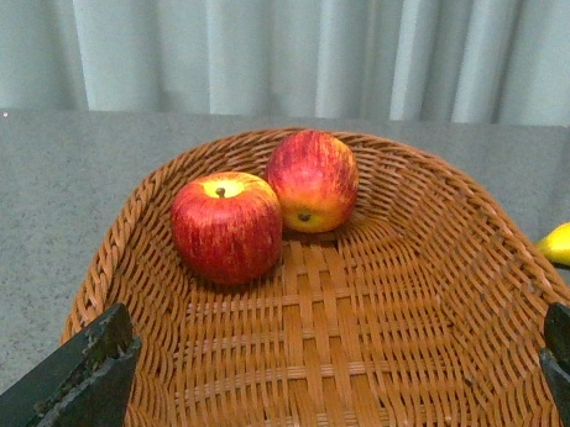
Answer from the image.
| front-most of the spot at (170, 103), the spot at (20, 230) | the spot at (20, 230) |
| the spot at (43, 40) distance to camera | 64.7 centimetres |
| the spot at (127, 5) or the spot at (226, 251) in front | the spot at (226, 251) |
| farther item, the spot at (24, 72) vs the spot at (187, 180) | the spot at (24, 72) |
